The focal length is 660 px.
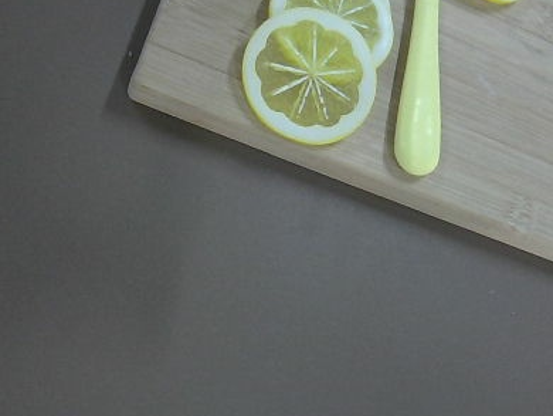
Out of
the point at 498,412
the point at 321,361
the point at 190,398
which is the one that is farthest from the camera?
the point at 498,412

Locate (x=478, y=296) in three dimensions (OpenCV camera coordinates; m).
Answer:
(0.096, 0.042, 0.311)

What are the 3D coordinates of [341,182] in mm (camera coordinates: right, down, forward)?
(30, -12, 303)

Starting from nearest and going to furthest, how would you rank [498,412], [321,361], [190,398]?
[190,398], [321,361], [498,412]

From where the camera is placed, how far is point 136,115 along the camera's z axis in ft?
0.919

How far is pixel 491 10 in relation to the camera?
0.335 meters

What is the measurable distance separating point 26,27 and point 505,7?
0.232 m

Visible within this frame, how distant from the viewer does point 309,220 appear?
0.293 meters

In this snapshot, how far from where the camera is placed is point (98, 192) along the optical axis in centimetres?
26.7

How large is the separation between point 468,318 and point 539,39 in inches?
5.92

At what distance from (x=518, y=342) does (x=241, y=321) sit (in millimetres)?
136

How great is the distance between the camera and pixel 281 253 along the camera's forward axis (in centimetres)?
28.5

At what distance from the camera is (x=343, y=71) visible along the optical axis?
0.929 feet

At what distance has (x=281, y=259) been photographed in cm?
28.5

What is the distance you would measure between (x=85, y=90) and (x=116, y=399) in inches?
4.95

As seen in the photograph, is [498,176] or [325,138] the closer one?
[325,138]

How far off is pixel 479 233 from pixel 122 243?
0.165 metres

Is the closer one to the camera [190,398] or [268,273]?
[190,398]

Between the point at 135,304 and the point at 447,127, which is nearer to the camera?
the point at 135,304

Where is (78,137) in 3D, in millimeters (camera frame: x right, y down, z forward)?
(-81, -29, 270)

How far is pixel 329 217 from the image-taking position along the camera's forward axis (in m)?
0.296

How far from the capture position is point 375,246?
300mm

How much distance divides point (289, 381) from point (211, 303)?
0.150 ft
